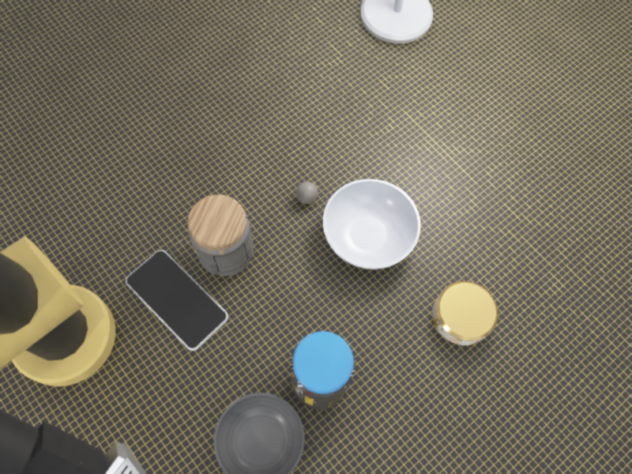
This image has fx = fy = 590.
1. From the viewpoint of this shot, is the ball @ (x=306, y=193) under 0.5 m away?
No.
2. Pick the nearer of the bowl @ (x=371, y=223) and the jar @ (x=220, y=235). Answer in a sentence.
The nearer one is the jar.
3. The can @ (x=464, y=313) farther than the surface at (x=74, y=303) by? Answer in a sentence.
The gap is 0.154 m.
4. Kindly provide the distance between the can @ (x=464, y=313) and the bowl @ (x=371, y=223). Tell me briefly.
Just about 0.190 m.
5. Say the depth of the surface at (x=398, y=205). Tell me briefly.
0.878 m, roughly.
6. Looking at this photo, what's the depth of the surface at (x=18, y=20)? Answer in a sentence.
The surface at (x=18, y=20) sits about 1.021 m away.
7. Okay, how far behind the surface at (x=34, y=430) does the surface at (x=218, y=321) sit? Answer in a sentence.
The surface at (x=218, y=321) is farther by 0.415 m.
